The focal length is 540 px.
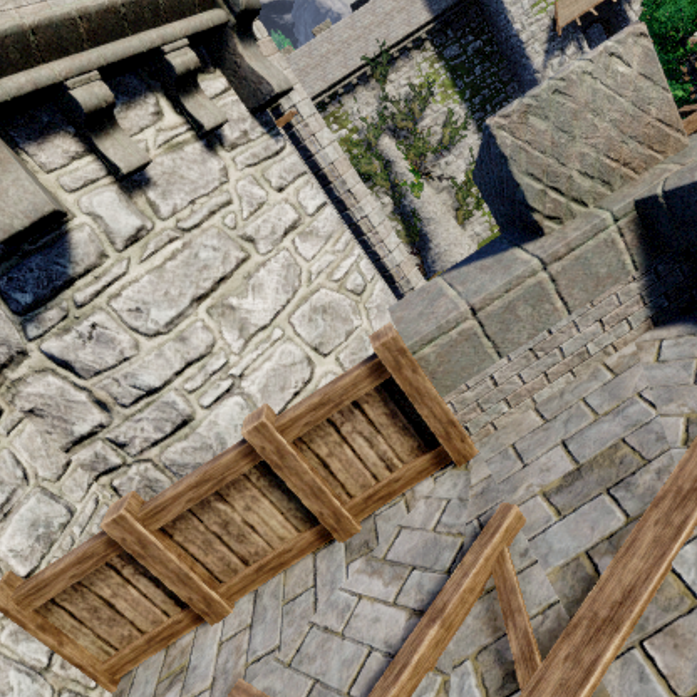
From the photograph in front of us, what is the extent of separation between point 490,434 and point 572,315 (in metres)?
1.14

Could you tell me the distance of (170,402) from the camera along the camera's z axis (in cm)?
560

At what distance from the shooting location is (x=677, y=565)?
8.29 feet

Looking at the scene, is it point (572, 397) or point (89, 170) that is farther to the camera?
point (89, 170)

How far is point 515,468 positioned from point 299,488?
5.21ft

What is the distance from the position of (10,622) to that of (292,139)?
21.8 ft

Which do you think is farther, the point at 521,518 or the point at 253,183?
the point at 253,183

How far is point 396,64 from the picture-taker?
31.6 metres

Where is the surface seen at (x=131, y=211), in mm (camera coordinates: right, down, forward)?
(-2023, -1326, 5353)

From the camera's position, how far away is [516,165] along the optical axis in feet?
12.2

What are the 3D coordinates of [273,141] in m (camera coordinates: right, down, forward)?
(-0.88, -2.56, 6.59)

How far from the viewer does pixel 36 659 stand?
4.34 metres

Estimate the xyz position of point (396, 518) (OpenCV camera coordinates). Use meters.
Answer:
(0.39, 1.27, 4.13)

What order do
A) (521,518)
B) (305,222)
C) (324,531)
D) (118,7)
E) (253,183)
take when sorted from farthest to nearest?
(305,222) > (253,183) > (118,7) > (324,531) > (521,518)

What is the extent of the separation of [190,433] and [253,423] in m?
2.03

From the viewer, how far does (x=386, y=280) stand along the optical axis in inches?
360

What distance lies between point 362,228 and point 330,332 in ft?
8.77

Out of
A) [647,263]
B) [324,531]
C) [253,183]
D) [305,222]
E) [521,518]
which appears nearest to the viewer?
[521,518]

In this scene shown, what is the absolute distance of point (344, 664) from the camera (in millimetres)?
3407

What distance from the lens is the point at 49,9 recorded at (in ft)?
15.1

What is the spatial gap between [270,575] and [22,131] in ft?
13.9

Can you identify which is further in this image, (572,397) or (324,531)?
(324,531)

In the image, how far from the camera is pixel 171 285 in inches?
217
